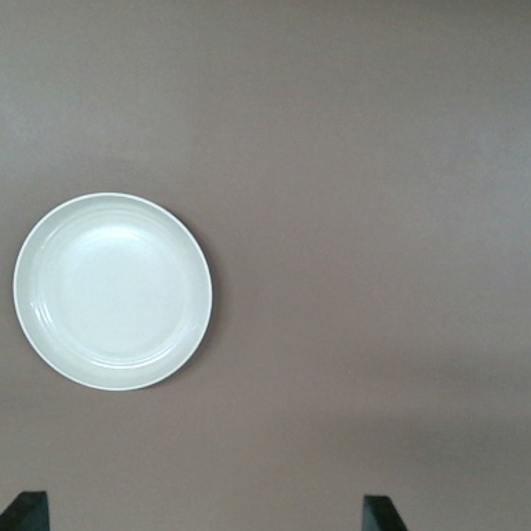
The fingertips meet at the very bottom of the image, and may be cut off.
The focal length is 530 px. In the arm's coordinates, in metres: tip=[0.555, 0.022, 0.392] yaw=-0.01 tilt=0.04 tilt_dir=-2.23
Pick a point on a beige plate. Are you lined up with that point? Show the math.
Beige plate: pixel (113, 290)
Going straight down, the gripper lands at: (241, 313)
Offset right in the picture ≈ -0.131 m
Offset up in the picture ≈ 0.025 m
Picture right, in the arm's axes = (cos(yaw), sin(yaw)) = (cos(-0.01), sin(-0.01)) = (1.000, -0.010)
Picture up, in the arm's axes = (-sin(yaw), cos(yaw)) = (0.010, 1.000)
Move = offset right × picture right + offset up × picture up = -0.131 × (1.000, -0.010) + 0.025 × (0.010, 1.000) = (-0.131, 0.026) m
New position = tip + move = (0.555, 0.022) + (-0.131, 0.026) = (0.424, 0.048) m
Length of the move = √((-0.131)² + 0.026²) = 0.134 m
Lined up (within 0.02 m)? 0.134 ≥ 0.02, so no
